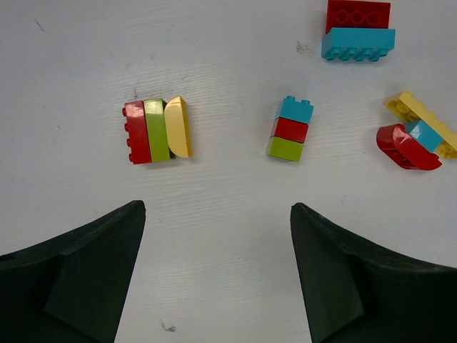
Suppose a fan blew on the small cyan brick @ (426, 133) from the side that faces away from the centre of the picture. Which way would it get pushed, left or right? left
Where, right or left, would the small cyan brick @ (426, 133) be in a top-bottom flipped copy of the picture? right
